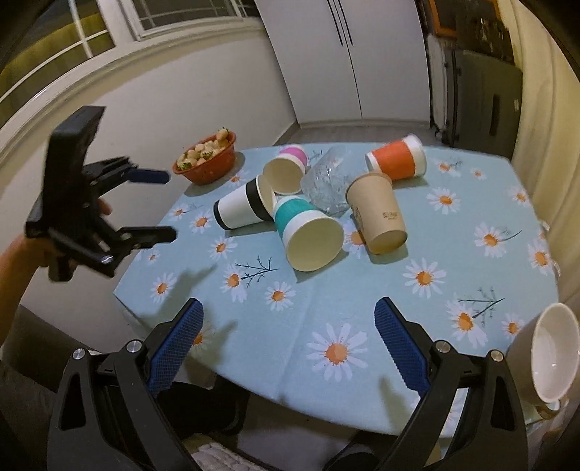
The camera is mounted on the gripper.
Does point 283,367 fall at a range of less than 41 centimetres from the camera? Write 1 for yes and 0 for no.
1
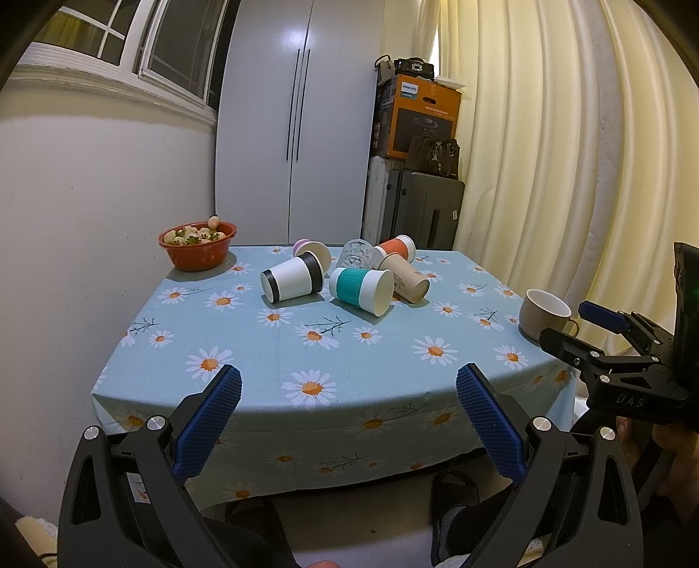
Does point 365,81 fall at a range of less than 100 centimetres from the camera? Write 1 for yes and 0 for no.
0
